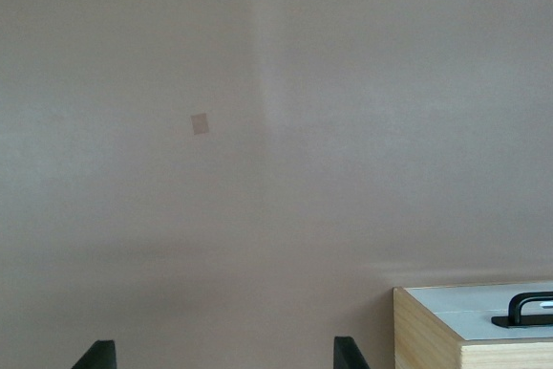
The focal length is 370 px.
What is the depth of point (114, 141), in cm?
57.6
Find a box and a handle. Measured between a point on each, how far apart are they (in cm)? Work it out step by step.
Box: pixel (454, 355), depth ≈ 39.3 cm
Handle: pixel (516, 320), depth ≈ 41.5 cm
Difference in the image plane ≈ 8.8 cm
Depth difference = 41.5 - 39.3 = 2.2 cm
Total distance = √(difference in the image plane² + depth difference²) = √(8.8² + 2.2²) = 9.1 cm
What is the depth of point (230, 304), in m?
0.592
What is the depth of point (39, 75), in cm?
57.1
